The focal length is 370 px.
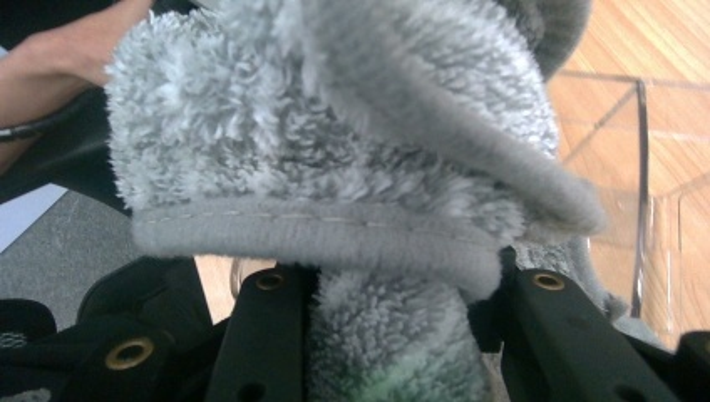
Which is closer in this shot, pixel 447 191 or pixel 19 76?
pixel 447 191

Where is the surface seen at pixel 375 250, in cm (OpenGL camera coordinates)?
(0.4, -0.9, -6.4)

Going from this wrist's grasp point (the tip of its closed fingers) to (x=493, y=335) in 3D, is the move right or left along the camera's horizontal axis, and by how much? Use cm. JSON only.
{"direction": "right", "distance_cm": 2.0}

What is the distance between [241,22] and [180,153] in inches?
1.01

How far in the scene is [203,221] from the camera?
67 mm

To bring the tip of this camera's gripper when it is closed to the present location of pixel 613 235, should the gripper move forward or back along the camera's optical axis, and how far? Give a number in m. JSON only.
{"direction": "forward", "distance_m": 0.155}

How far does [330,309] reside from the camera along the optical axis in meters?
0.068

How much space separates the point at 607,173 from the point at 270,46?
1.003 ft

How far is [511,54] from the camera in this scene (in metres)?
0.066

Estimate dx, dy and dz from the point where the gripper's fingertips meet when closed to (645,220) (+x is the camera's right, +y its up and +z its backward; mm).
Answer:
(207, -8, -155)

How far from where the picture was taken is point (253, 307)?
65mm

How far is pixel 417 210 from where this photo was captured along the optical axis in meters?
0.066

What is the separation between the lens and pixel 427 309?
6.5 centimetres

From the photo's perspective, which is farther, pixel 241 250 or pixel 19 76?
pixel 19 76

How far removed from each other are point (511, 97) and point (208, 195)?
0.193ft

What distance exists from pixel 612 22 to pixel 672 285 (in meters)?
0.229

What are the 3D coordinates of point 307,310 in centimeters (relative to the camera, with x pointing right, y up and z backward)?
(-0.9, -2.1, -7.1)

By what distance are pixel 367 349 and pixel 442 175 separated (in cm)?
3.4

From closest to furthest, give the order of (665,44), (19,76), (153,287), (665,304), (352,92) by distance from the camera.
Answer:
(352,92) < (665,304) < (19,76) < (665,44) < (153,287)

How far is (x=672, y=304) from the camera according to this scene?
0.816 ft

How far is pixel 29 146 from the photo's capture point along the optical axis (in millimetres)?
318

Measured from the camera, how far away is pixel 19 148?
0.313 m

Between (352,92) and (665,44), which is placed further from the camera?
(665,44)

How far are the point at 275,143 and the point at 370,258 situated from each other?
26 millimetres

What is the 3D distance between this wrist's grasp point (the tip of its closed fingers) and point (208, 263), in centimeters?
23.9

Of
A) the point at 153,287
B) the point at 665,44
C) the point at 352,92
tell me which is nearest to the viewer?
the point at 352,92

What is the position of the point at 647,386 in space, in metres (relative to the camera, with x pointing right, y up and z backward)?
(0.038, -0.024, -0.046)
